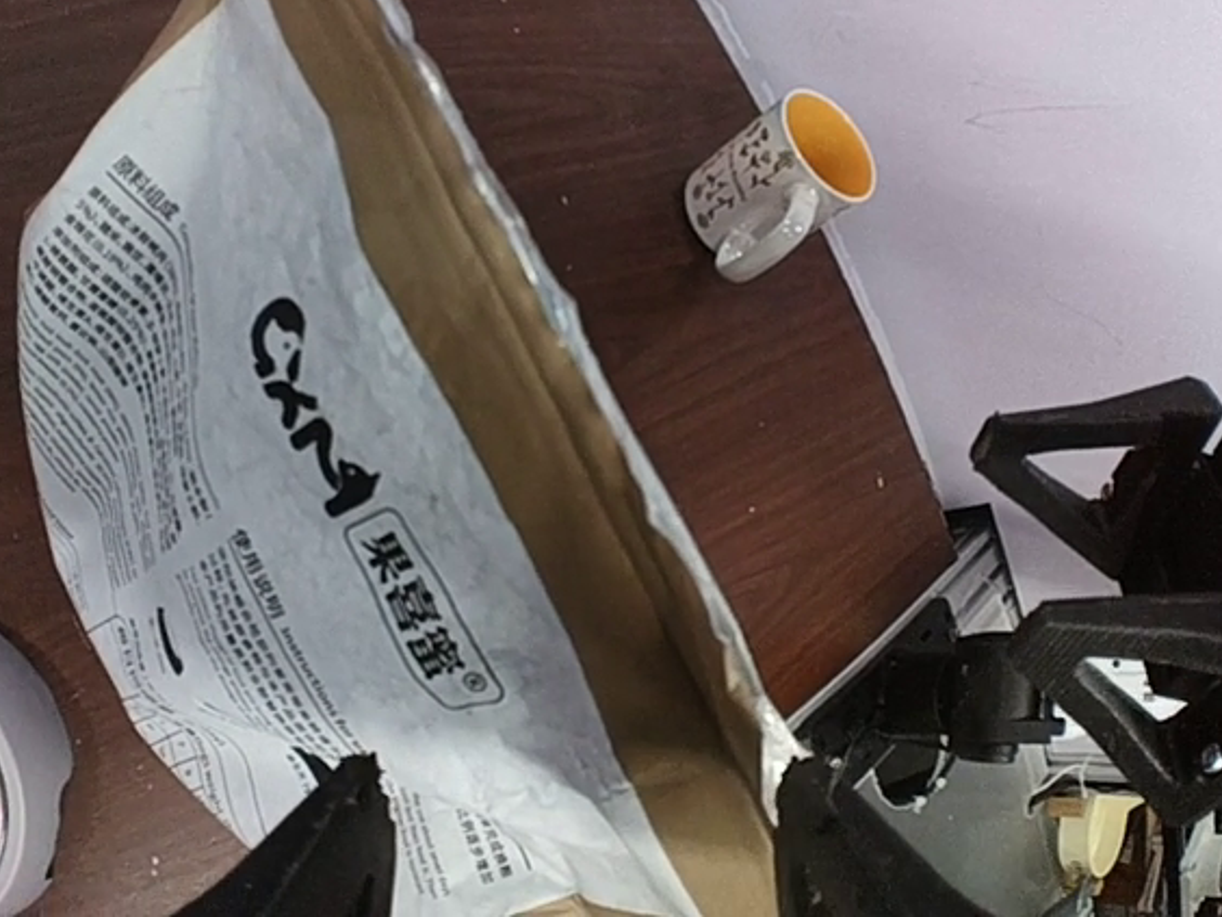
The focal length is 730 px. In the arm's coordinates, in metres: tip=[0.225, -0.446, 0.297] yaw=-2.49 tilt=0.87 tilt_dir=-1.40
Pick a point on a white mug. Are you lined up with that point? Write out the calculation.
White mug: at (798, 168)
Going straight down, the gripper lands at: (477, 757)
Error right in the image ≈ 0.239 m
Error up in the image ≈ 0.305 m
Image right, in the arm's axes = (cos(yaw), sin(yaw)) = (cos(-2.49), sin(-2.49)) = (-0.795, -0.606)
Image up, in the arm's axes = (-sin(yaw), cos(yaw)) = (0.606, -0.795)
Move = error right × image right + error up × image up = 0.239 × (-0.795, -0.606) + 0.305 × (0.606, -0.795) = (-0.005, -0.387) m
Goal = tip + move = (0.225, -0.446) + (-0.005, -0.387) = (0.220, -0.833) m
Length of the move = √((-0.005)² + (-0.387)²) = 0.387 m
Lined up (within 0.02 m)? 0.387 ≥ 0.02, so no
